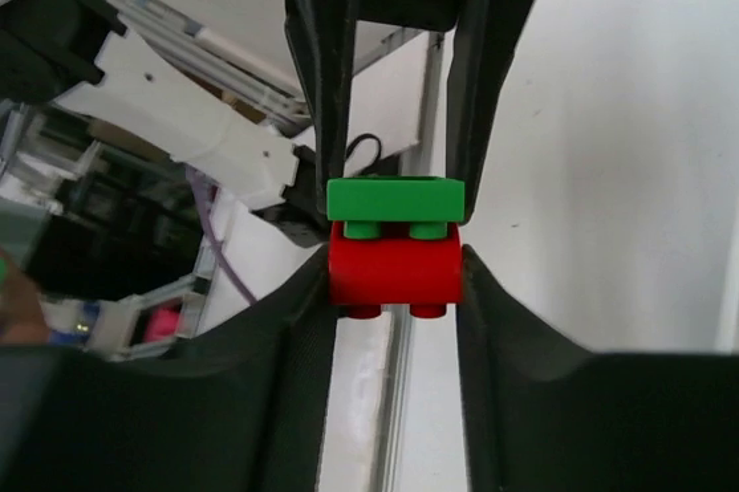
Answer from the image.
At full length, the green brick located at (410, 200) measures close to 32mm.
